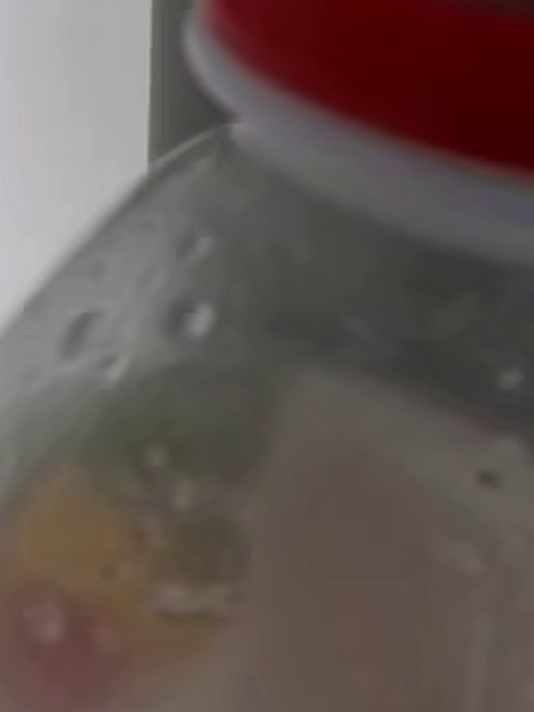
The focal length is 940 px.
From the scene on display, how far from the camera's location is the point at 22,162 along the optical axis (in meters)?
0.425

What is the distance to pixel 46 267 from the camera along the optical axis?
0.365m

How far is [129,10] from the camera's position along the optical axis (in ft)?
1.937

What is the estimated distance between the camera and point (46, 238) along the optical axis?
381mm
